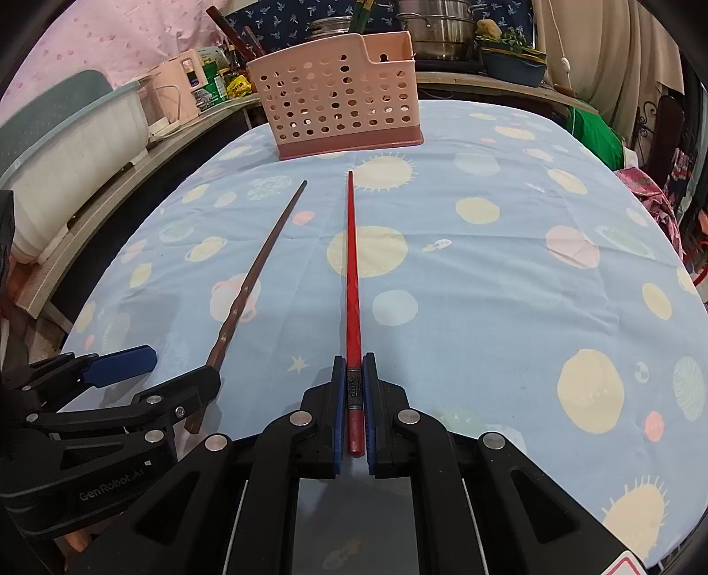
Do you think the surface at x=497, y=166 or the surface at x=544, y=322 is closer to the camera?

Between the surface at x=544, y=322 and the surface at x=497, y=166, the nearer to the camera turns out to be the surface at x=544, y=322.

Estimate, in the real 3D scene, the distance from the surface at x=159, y=445 to the surface at x=237, y=380.

A straight line from the surface at x=159, y=445 to the surface at x=237, y=380 would be 0.073 m long.

Can you tell if the surface at x=191, y=131 is closer to the camera than the surface at x=382, y=221?

No.

Pick the nearer of the surface at x=159, y=445 and the surface at x=269, y=150.

Between the surface at x=269, y=150 and the surface at x=159, y=445, the nearer to the camera turns out to be the surface at x=159, y=445.

depth from camera for the surface at x=237, y=380

From the viewpoint of this photo, the surface at x=237, y=380 is 0.134 m away.

